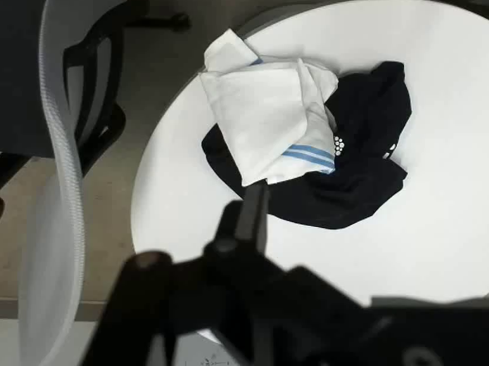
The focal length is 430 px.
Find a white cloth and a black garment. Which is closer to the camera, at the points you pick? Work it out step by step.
White cloth: at (260, 114), depth ≈ 69.6 cm
Black garment: at (331, 199), depth ≈ 79.8 cm
Comparison: 69.6 < 79.8
Answer: white cloth
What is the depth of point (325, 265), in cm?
95.4
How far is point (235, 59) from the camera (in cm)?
69.5
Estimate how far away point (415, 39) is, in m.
0.736
